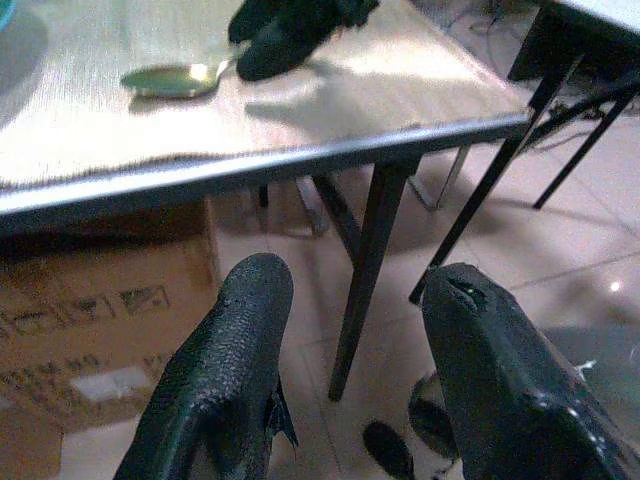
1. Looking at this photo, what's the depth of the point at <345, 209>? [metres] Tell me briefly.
Along the camera's viewing axis, the point at <345, 209> is 0.545m out.
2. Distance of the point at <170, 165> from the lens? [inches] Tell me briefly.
The point at <170, 165> sits 9.3in from the camera.
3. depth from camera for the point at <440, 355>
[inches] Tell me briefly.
From the viewpoint of this photo, the point at <440, 355> is 3.4in away.
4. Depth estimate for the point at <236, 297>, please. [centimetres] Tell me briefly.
The point at <236, 297> has a depth from the camera of 7.6cm.
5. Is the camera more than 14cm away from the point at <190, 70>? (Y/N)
Y
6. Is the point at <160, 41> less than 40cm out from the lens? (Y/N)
Y
